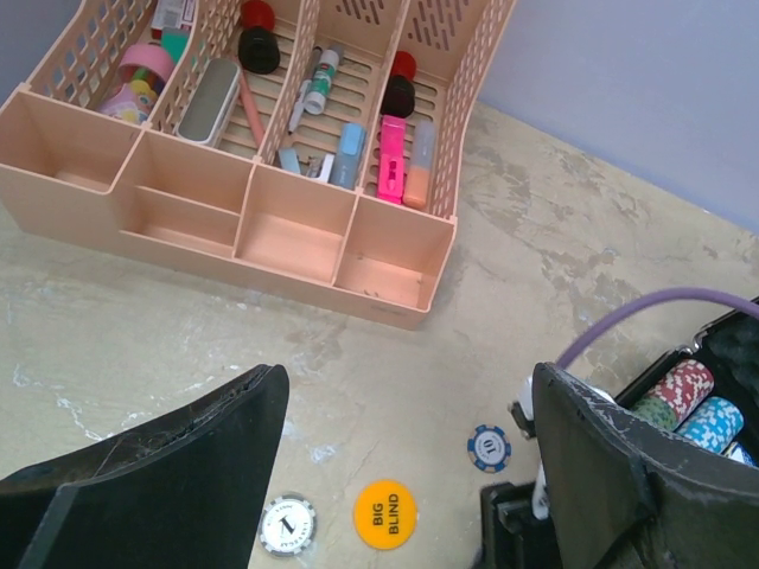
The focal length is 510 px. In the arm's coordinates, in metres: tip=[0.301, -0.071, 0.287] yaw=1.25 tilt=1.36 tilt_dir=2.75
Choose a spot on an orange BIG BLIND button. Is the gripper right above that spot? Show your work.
Orange BIG BLIND button: pixel (387, 506)
Where the gripper would land: (302, 497)
Error right in the picture ≈ 0.064 m
Error up in the picture ≈ -0.004 m
Picture right, in the arm's axes = (cos(yaw), sin(yaw)) = (cos(1.25), sin(1.25)) = (0.315, 0.949)
Picture up, in the arm's axes = (-sin(yaw), cos(yaw)) = (-0.949, 0.315)
Move = error right * picture right + error up * picture up = 0.064 * (0.315, 0.949) + (-0.004) * (-0.949, 0.315) = (0.024, 0.059) m
Goal = tip + move = (0.301, -0.071) + (0.024, 0.059) = (0.325, -0.012) m
Distance to move = sqrt(0.024^2 + 0.059^2) = 0.064 m
Lined up (within 0.02 m)? 0.064 >= 0.02, so no
